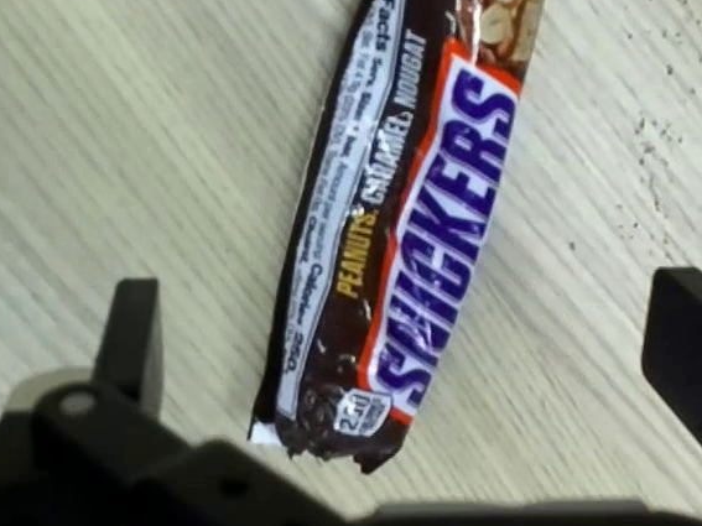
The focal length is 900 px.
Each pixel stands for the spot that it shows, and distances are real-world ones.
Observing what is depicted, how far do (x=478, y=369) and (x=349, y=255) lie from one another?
5.4 cm

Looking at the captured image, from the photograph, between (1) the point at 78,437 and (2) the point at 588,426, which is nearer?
(1) the point at 78,437

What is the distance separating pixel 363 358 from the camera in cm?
19.9

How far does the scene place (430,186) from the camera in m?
0.20

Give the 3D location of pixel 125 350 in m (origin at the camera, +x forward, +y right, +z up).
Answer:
(0.128, -0.032, -0.013)

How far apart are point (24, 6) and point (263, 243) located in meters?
0.08

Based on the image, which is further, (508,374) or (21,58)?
(508,374)

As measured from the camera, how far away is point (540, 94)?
0.702 ft

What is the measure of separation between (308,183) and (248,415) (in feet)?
0.21

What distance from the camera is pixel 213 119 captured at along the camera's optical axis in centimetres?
20.6

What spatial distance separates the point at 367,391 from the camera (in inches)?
7.88

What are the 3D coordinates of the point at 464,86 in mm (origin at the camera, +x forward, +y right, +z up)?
(185, 23, 36)

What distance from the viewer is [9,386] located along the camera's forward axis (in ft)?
0.71

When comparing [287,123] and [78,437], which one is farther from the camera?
[287,123]

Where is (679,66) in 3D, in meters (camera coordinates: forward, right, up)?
(0.216, 0.074, 0.046)

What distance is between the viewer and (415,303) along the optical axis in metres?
0.20

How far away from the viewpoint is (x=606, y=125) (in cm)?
21.8

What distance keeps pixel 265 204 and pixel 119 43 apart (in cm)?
5.0

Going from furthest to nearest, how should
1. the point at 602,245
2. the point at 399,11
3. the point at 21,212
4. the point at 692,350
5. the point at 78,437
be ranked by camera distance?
the point at 602,245 > the point at 21,212 > the point at 399,11 > the point at 692,350 > the point at 78,437

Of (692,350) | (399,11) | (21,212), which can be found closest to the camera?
(692,350)

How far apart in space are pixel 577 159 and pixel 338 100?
60 millimetres

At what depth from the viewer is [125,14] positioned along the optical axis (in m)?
0.20

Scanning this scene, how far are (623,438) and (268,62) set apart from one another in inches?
5.12
